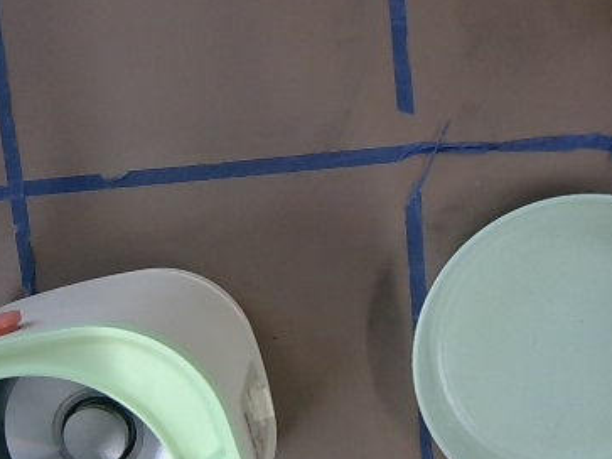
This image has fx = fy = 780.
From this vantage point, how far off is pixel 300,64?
The camera sees pixel 300,64 at a depth of 18.3 inches.
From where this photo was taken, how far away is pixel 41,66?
Pixel 41,66 has a depth from the camera of 18.7 inches.
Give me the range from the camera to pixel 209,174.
The depth of pixel 209,174 is 19.0 inches.
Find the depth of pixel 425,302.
Measured from the camera, pixel 425,302 is 18.2 inches away.
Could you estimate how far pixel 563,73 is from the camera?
In this image, the depth of pixel 563,73 is roughly 18.0 inches.
